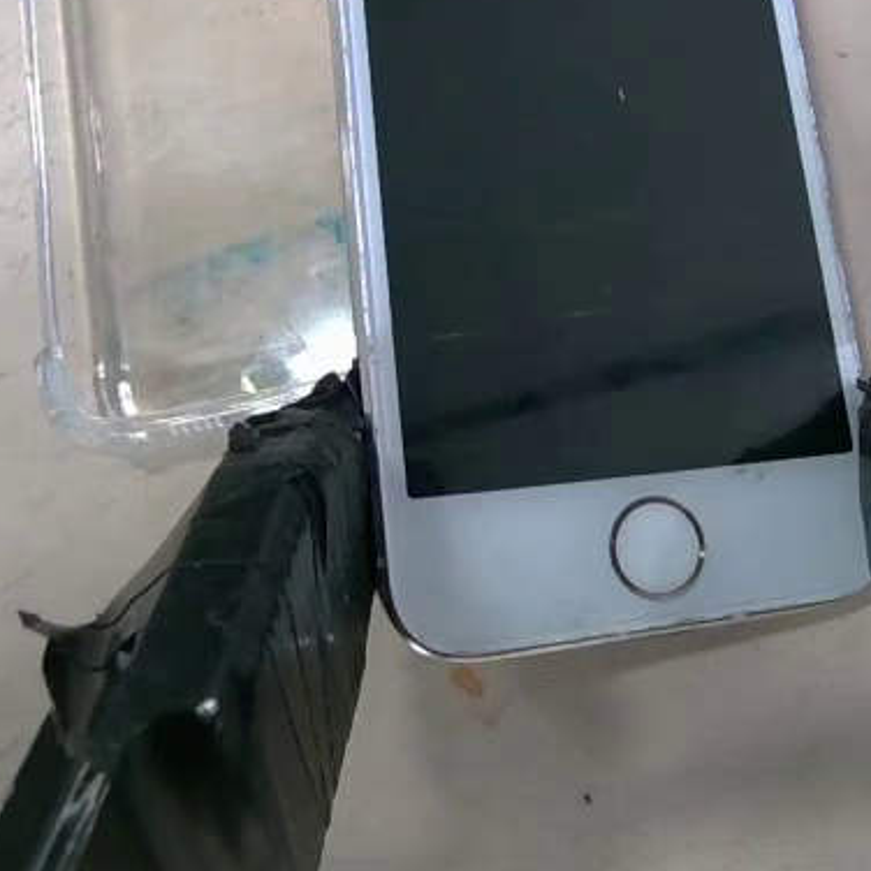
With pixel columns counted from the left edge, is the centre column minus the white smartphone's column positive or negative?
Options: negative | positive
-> negative
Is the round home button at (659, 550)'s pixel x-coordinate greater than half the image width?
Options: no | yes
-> yes
